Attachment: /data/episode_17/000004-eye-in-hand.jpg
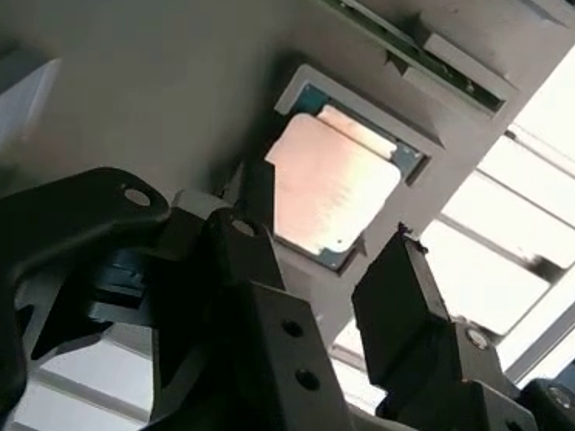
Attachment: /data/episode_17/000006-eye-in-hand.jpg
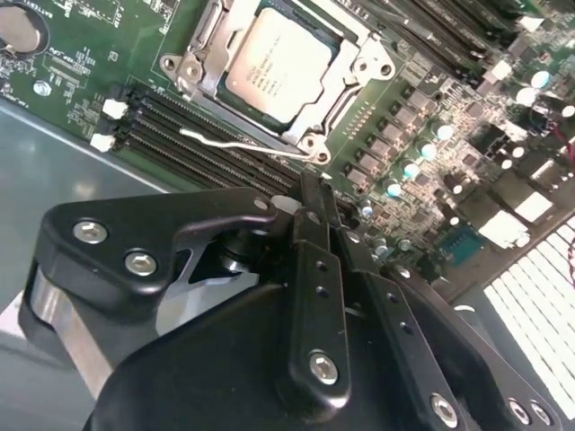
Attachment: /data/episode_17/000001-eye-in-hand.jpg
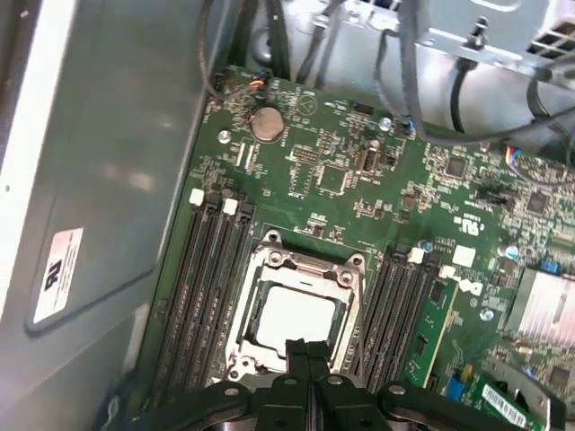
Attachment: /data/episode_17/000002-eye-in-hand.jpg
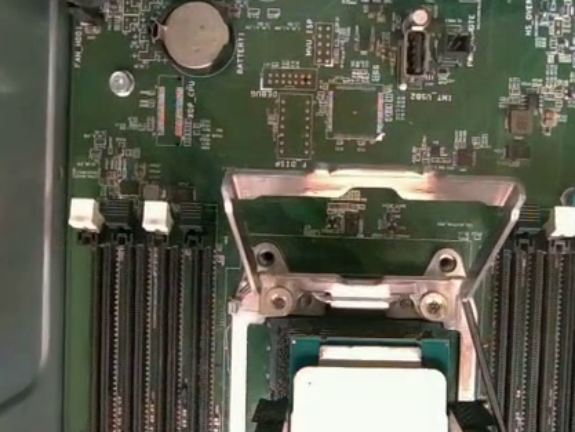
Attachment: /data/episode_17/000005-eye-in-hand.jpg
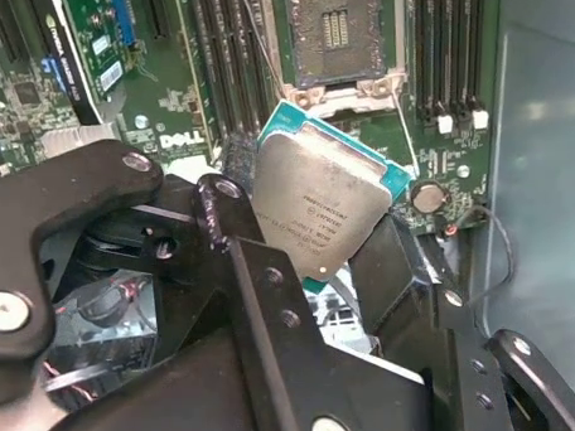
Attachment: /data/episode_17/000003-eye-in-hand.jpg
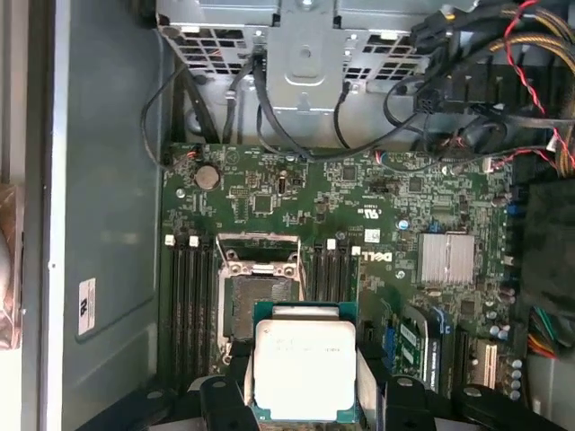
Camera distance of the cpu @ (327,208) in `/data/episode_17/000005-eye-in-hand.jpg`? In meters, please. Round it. Roughly 0.15 m
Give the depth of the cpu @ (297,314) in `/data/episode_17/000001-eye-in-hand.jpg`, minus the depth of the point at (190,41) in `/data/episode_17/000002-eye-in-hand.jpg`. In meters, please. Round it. 0.06 m
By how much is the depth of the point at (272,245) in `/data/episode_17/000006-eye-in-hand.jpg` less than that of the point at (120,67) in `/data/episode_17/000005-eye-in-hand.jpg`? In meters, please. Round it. 0.14 m
